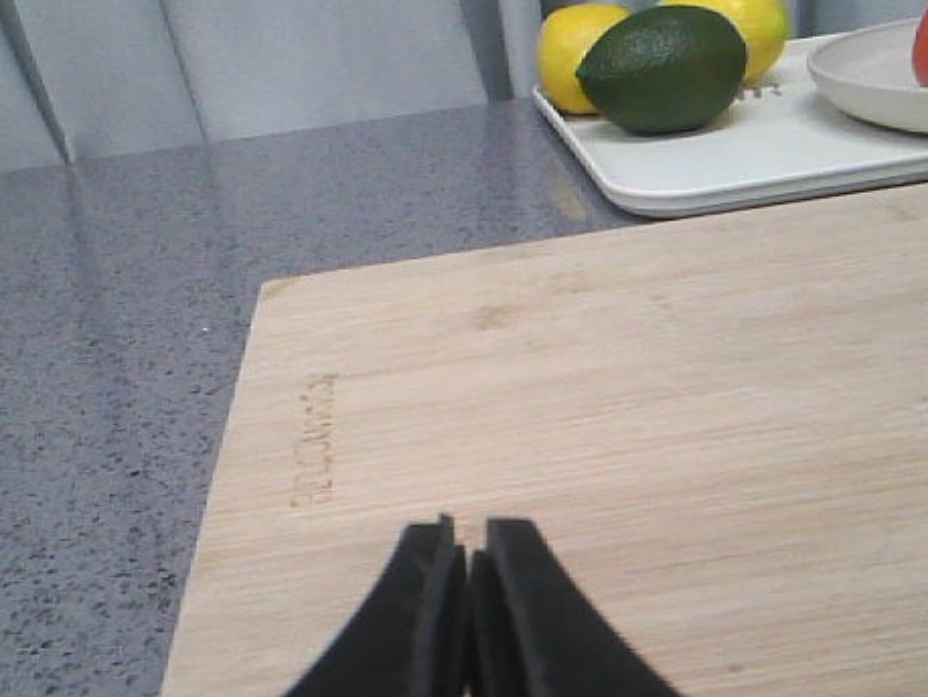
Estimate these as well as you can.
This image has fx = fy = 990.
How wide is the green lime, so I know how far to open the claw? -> ~84 mm
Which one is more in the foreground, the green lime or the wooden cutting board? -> the wooden cutting board
